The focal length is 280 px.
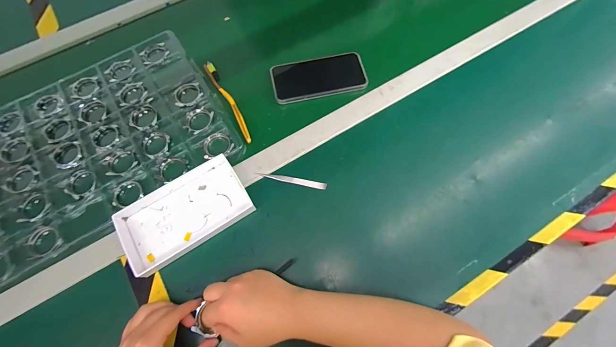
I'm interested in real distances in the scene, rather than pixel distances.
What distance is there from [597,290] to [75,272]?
5.195 feet

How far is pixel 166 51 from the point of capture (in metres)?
0.531

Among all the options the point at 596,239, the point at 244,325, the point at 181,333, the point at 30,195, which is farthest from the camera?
the point at 596,239

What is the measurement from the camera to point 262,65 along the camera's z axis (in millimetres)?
529

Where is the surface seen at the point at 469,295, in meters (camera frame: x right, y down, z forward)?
(0.213, 0.161, 0.373)

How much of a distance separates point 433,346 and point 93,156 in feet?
1.768

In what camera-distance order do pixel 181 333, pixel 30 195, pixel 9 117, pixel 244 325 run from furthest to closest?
pixel 9 117 > pixel 30 195 > pixel 181 333 > pixel 244 325

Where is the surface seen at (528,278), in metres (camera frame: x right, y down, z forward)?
(0.813, 0.388, 1.039)

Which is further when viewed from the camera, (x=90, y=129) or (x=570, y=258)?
(x=570, y=258)

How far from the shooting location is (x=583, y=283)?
1.057 metres

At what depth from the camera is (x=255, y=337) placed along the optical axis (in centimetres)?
30.9

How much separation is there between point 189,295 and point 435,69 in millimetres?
539

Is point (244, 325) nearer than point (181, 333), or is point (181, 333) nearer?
point (244, 325)

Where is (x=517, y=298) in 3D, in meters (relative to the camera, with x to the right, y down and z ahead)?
(0.764, 0.456, 1.027)

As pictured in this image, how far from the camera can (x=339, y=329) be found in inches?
12.47

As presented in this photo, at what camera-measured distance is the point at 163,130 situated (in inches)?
19.18

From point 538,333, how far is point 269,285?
1171 millimetres

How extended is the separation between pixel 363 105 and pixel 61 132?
20.29 inches

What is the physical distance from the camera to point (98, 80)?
50.9 centimetres

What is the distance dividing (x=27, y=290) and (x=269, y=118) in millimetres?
419

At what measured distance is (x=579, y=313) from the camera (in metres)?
1.030

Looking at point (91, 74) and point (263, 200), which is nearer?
point (263, 200)

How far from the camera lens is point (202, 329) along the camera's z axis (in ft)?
1.181
